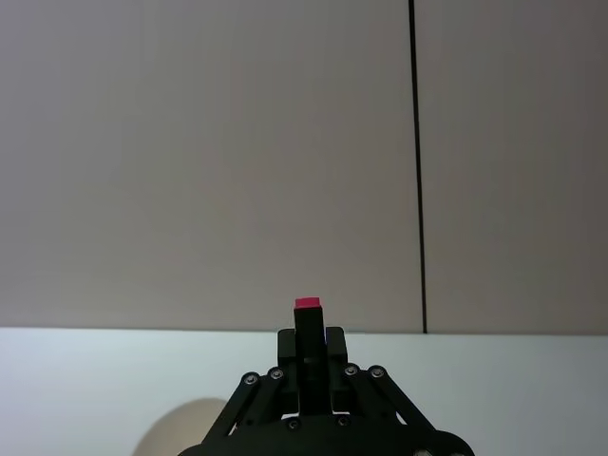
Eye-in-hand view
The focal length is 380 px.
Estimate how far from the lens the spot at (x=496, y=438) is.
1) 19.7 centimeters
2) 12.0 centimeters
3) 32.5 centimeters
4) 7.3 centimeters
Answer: 3
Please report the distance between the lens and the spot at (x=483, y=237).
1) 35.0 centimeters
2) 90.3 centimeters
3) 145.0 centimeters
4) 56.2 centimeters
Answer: 1
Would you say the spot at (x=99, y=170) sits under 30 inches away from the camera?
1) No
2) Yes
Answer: 2
